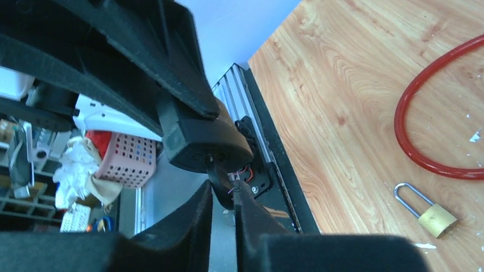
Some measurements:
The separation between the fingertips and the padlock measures 275 millimeters.
